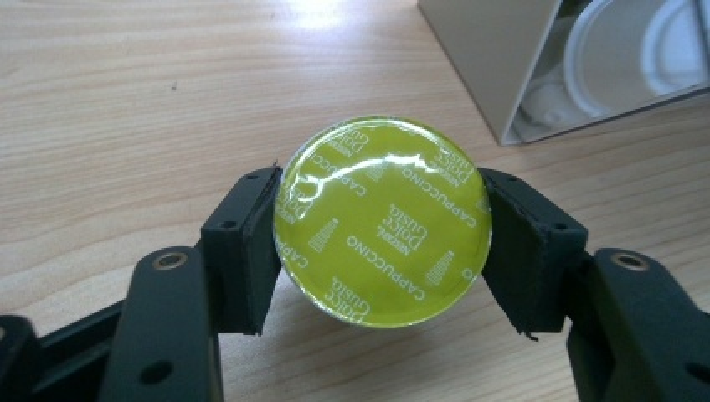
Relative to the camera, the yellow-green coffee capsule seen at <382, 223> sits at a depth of 89 mm.
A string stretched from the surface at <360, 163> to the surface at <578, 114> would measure 109 mm.
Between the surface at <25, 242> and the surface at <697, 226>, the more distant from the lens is the surface at <697, 226>.
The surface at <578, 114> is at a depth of 147 mm.
